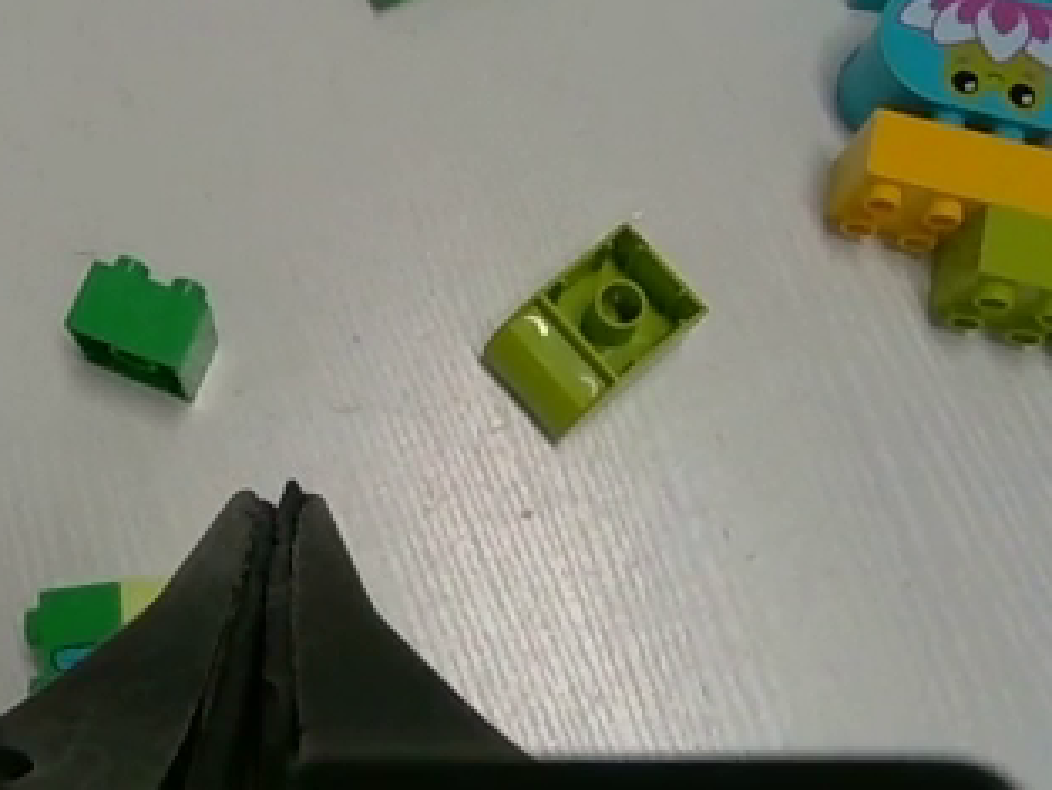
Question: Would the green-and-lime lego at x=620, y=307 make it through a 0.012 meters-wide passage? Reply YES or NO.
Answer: NO

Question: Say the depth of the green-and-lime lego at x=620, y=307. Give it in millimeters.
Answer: Approx. 347 millimeters

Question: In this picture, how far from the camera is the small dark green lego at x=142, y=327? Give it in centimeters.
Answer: Approx. 32.7 centimeters

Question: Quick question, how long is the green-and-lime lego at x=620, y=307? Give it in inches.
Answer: Approx. 2.0 inches

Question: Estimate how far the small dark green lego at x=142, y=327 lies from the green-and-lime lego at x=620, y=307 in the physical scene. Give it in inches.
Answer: Approx. 4.9 inches

